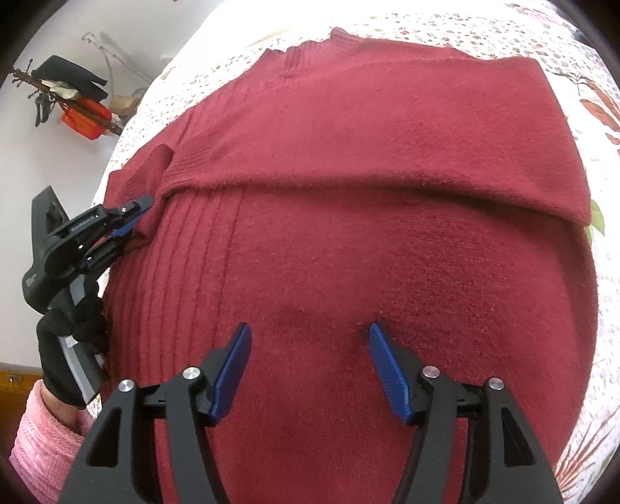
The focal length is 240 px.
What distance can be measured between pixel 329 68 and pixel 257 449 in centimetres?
32.3

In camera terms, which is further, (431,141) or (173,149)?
(173,149)

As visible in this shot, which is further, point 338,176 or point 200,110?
point 200,110

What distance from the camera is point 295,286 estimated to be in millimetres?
132

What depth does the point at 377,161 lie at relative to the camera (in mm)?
129

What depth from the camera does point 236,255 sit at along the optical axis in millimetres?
153

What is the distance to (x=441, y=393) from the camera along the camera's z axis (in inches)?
2.36

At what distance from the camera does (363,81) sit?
15.4cm

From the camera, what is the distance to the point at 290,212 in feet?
0.48

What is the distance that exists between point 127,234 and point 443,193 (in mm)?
303

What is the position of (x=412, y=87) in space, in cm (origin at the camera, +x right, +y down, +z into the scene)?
(7.9, -13.7, 13.4)

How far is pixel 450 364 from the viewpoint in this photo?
9.2 cm

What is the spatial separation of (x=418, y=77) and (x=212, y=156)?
0.655ft

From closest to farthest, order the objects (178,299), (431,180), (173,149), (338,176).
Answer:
(431,180), (338,176), (178,299), (173,149)

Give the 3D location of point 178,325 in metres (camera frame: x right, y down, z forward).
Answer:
(-0.102, 0.048, 0.160)

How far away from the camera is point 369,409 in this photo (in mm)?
102

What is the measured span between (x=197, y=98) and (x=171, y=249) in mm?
293

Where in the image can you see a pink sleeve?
(42, 438)
